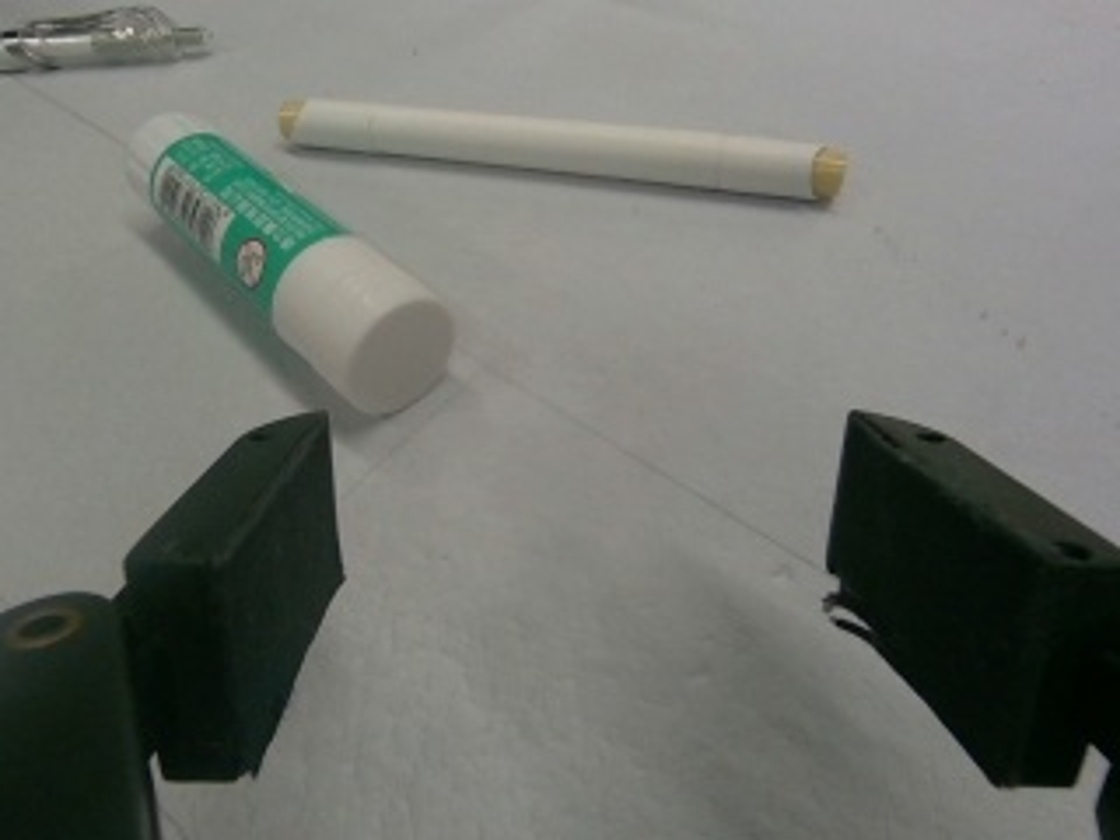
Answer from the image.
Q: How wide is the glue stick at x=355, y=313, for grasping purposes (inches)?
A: approximately 0.9 inches
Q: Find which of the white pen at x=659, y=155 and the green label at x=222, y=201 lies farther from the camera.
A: the white pen
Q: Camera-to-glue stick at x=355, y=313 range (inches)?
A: approximately 5.3 inches
